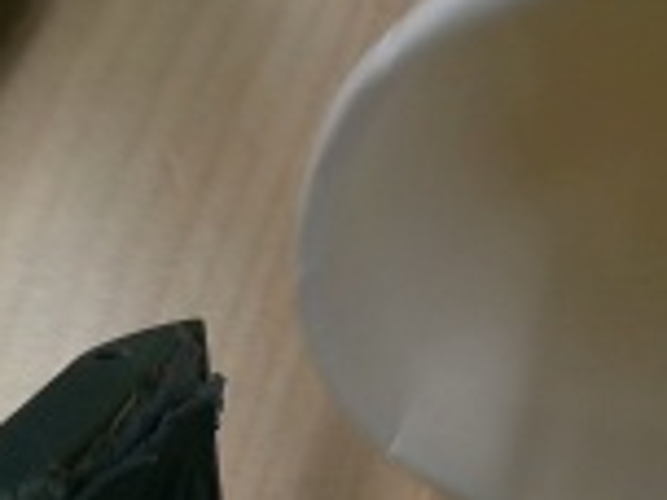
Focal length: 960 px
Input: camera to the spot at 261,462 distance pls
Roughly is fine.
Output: around 0.16 m
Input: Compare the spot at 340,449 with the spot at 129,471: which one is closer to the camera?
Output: the spot at 129,471
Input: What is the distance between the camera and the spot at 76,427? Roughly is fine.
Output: around 0.08 m
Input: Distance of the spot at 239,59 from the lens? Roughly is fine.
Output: around 0.18 m
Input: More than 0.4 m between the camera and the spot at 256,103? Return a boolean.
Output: false
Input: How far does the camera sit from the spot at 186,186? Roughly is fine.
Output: around 0.17 m
